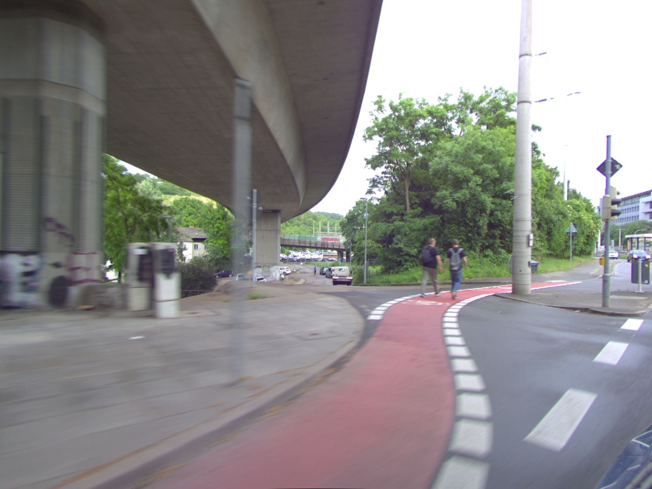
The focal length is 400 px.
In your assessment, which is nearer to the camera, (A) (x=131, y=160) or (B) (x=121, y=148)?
(B) (x=121, y=148)

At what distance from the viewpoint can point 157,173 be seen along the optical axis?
2920cm

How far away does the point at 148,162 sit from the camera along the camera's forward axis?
25.3 metres

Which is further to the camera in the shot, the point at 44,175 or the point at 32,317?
the point at 44,175

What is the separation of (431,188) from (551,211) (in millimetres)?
8542

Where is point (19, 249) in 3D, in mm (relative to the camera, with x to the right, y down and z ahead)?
(-6265, 94, 8180)

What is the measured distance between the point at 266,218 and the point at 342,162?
30.2m

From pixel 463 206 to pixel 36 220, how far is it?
21.5 meters

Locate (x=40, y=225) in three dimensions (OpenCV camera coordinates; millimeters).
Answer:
(-5833, -382, 8163)

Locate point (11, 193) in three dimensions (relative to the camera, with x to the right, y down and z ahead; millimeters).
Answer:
(-6446, -1003, 8178)

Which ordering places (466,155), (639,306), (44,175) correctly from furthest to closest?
(466,155)
(639,306)
(44,175)

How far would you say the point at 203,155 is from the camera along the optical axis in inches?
942

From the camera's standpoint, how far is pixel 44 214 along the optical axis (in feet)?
26.9

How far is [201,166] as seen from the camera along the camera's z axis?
89.5ft

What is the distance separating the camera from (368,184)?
101 feet

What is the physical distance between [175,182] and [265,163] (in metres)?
11.3

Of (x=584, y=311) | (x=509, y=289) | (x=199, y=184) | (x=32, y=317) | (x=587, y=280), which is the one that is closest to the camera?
(x=32, y=317)

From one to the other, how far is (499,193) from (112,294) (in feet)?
72.2

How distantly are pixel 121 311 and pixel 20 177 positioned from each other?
342cm

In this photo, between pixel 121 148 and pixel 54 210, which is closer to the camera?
pixel 54 210

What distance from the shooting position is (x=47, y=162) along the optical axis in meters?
8.23

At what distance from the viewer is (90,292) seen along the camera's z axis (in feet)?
28.8

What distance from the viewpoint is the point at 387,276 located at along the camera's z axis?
82.7 ft
